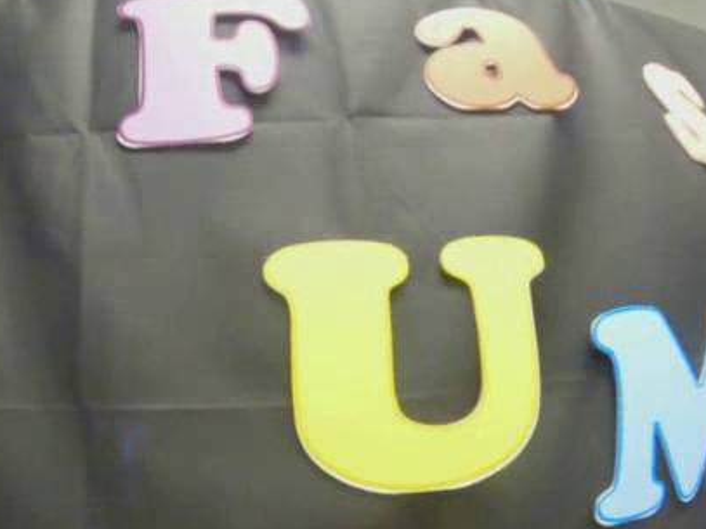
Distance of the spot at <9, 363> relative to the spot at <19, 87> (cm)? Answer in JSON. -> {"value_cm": 51.0}
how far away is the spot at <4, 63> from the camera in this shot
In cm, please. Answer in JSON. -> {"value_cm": 74.0}
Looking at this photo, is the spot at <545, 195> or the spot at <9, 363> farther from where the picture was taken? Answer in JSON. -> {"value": "spot at <545, 195>"}
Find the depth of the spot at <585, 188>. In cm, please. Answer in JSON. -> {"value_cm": 77.4}
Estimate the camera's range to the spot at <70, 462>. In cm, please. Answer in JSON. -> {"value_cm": 51.8}
